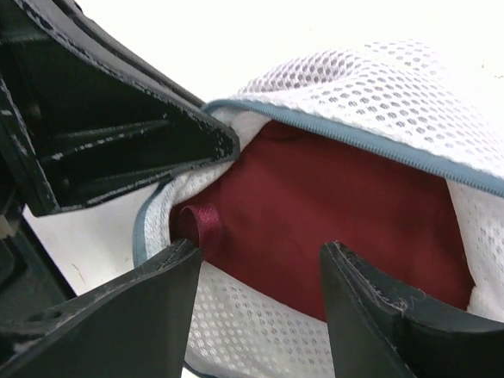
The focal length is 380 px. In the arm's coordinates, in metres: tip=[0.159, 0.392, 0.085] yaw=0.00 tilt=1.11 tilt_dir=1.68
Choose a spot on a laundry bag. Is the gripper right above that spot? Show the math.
Laundry bag: at (428, 147)
Going straight down, the gripper lands at: (268, 253)
Error right in the picture ≈ 0.062 m
Error up in the picture ≈ 0.028 m
Picture right, in the arm's axes = (cos(yaw), sin(yaw)) = (cos(0.00), sin(0.00)) = (1.000, 0.000)
Picture up, in the arm's axes = (-sin(yaw), cos(yaw)) = (0.000, 1.000)
Move = error right × picture right + error up × picture up = 0.062 × (1.000, 0.000) + 0.028 × (0.000, 1.000) = (0.062, 0.028) m
New position = tip + move = (0.159, 0.392) + (0.062, 0.028) = (0.221, 0.420) m
Distance to move = √(0.062² + 0.028²) = 0.068 m
Lined up (within 0.02 m)? 0.068 ≥ 0.02, so no
